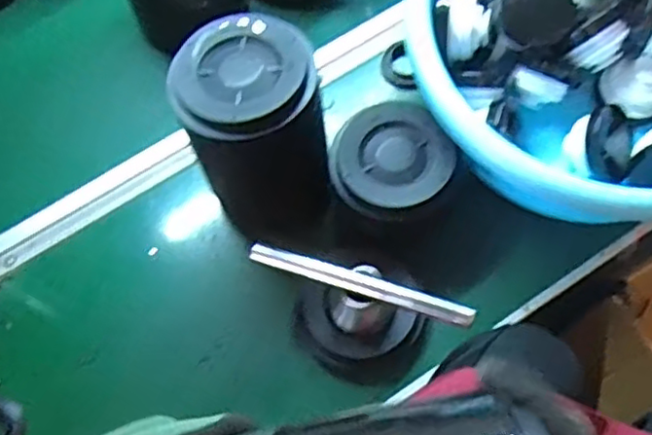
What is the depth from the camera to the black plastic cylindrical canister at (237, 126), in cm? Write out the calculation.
Edge pixels: (249, 12), (249, 239)
Real span parallel to the image plane ≈ 19.7 cm
Span in the image = 239 - 12 = 227 px
Focal length ≈ 660 px
Distance from the camera = focal length * real span / span in the image = 660 * 19.7 / 227 = 57.3 cm
